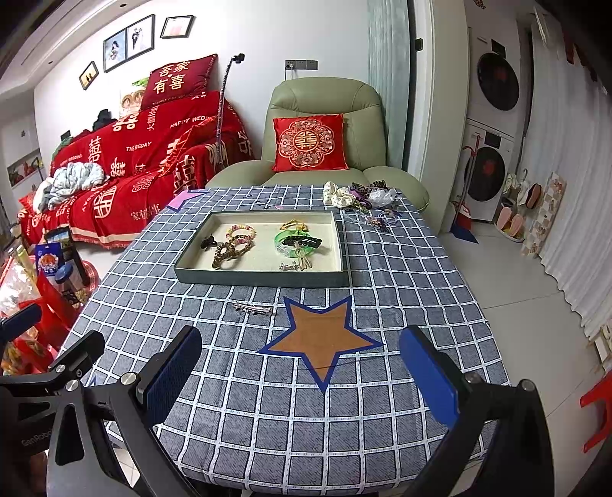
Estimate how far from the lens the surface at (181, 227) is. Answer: The surface at (181, 227) sits about 545 mm away.
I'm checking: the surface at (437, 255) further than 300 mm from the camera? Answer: Yes.
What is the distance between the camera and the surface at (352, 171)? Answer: Approximately 1158 mm.
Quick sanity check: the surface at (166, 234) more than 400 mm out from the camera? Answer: Yes.
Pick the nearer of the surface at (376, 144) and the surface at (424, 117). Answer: Pretty sure it's the surface at (424, 117).
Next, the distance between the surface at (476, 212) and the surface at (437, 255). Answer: Approximately 1732 mm.
